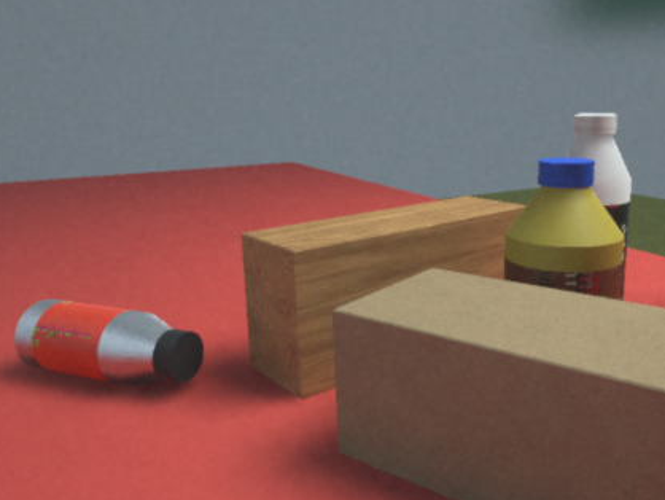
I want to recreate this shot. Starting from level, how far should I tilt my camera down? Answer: Approx. 14°
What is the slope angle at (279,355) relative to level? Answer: Approx. 90°
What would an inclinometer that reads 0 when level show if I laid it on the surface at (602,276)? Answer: Approx. 90°
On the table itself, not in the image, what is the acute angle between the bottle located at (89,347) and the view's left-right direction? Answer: Approx. 27°
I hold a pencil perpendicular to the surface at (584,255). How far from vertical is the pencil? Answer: Approx. 89°
